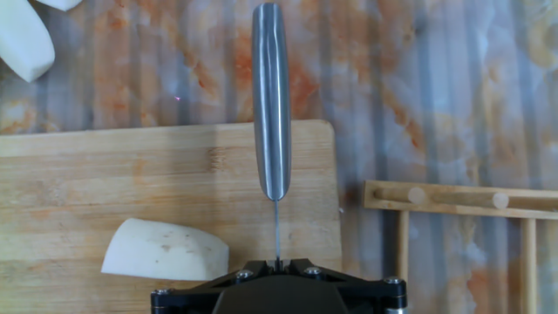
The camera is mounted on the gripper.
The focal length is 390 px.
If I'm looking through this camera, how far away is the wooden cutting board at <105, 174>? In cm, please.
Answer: 30.9
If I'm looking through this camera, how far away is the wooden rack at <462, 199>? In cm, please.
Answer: 29.8
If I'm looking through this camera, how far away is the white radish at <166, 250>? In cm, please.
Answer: 27.0
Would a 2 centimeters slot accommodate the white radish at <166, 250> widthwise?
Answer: No
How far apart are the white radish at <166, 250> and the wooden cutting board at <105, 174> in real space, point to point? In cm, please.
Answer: 8.7
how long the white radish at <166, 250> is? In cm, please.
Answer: 8.2
